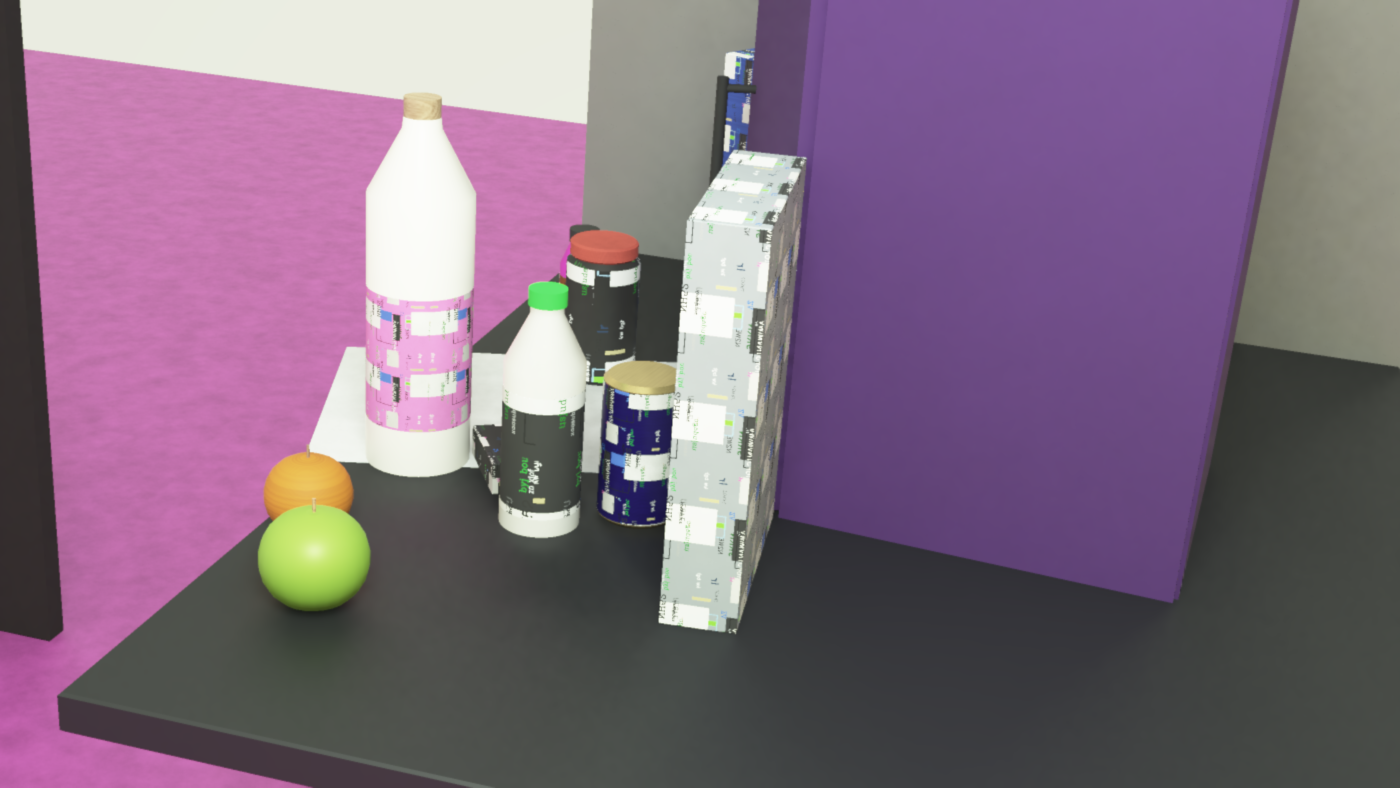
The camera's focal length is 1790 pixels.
The bottle seen at (419,300) measures 0.3 feet across.
The vector from the can seen at (636,443) to the jar seen at (603,298) has a length of 1.0 feet.
The bottle seen at (419,300) lies at roughly 4.7 feet from the camera.
